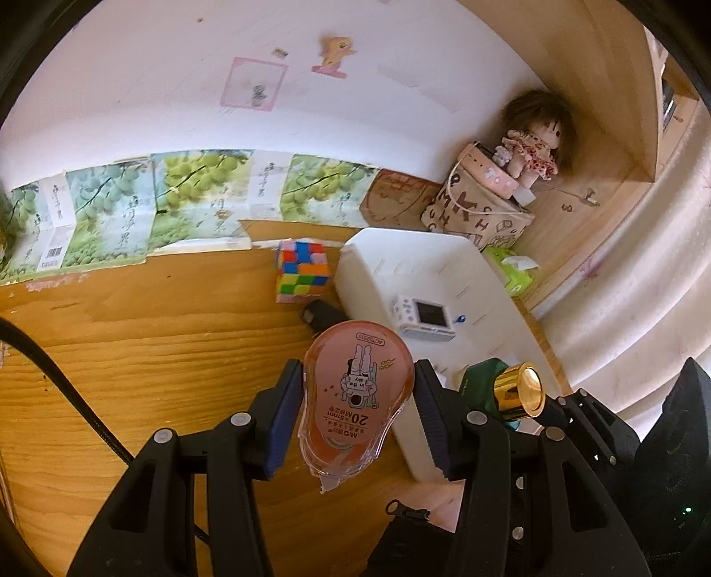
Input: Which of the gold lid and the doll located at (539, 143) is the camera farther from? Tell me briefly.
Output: The farther one is the doll.
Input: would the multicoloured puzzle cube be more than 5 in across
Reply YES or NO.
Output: NO
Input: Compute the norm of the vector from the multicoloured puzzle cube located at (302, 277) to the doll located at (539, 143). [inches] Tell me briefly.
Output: They're about 20.3 in apart.
